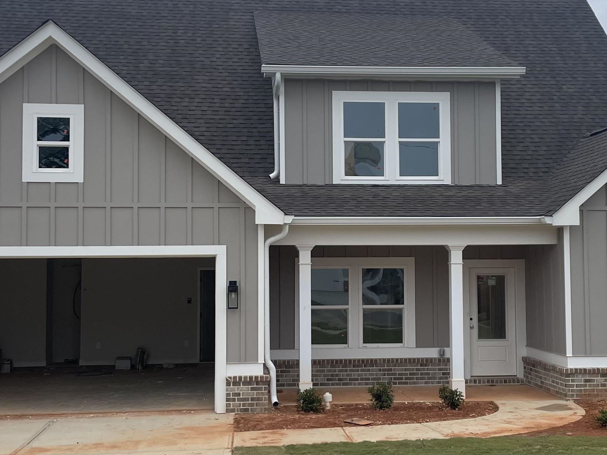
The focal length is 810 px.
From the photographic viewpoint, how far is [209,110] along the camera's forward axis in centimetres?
1615

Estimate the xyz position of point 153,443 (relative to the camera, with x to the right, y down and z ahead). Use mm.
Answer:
(-1908, 2768, 10449)

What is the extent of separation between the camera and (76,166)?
12433 mm

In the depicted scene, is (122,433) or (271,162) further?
(271,162)

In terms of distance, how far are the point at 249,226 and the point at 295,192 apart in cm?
173

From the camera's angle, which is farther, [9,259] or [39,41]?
[9,259]

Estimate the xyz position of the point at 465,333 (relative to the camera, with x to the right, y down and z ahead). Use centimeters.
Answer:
(311, 203, 1539)

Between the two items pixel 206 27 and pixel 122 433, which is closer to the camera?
pixel 122 433

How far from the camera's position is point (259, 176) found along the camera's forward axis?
14.9m

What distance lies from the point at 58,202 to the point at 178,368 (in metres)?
6.57

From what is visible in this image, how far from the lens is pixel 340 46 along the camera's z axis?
50.3 ft

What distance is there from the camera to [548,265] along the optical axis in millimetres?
13918

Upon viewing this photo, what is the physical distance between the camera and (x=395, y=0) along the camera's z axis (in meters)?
19.8

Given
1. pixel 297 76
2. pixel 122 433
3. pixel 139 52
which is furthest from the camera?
pixel 139 52

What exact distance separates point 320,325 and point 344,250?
1.47 m

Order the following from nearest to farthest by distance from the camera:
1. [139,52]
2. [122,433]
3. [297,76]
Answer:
[122,433]
[297,76]
[139,52]

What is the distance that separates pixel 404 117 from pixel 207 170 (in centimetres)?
431

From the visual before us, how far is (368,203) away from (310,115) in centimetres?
221

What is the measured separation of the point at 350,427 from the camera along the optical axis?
11.4 meters

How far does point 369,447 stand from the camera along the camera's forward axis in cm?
993

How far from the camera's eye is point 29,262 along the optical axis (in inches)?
716

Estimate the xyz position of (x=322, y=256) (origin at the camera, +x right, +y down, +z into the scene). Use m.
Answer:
(0.36, 0.53, 14.98)

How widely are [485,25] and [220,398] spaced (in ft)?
37.8
